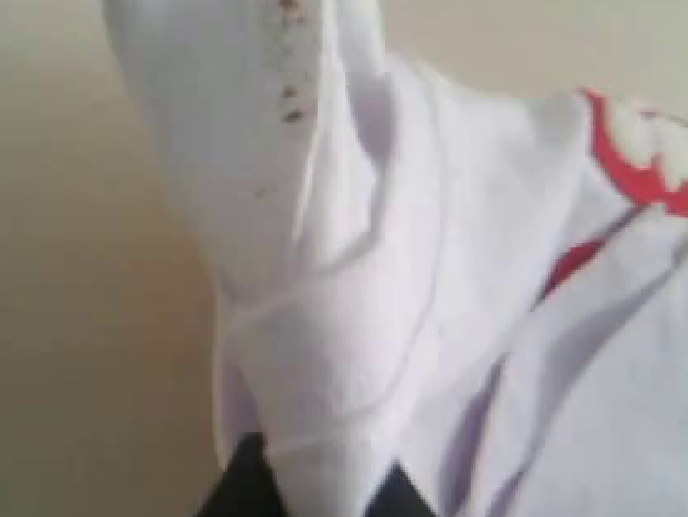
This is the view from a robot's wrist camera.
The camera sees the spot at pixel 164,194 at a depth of 22.3 centimetres.
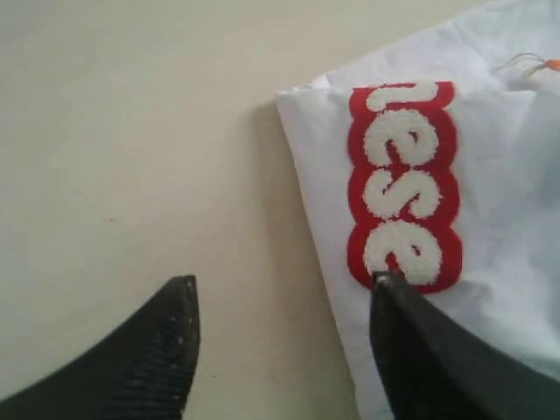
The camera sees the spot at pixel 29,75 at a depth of 35.7 centimetres.
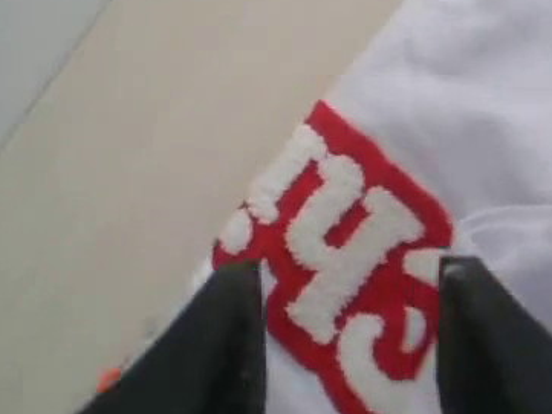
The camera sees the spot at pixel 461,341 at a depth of 9.8 centimetres.
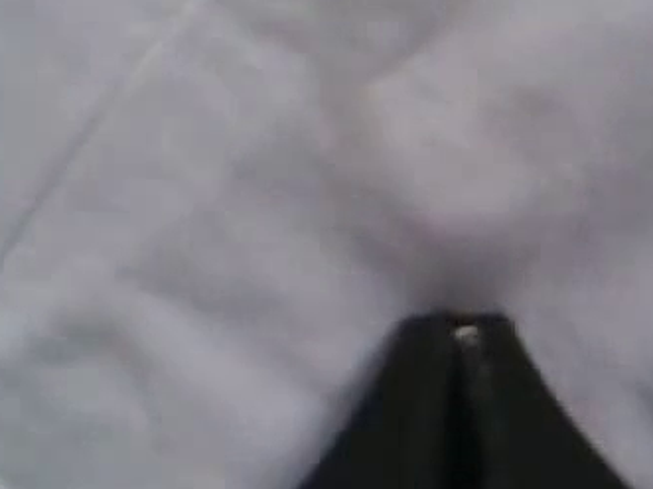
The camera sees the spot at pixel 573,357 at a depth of 11.2 centimetres.
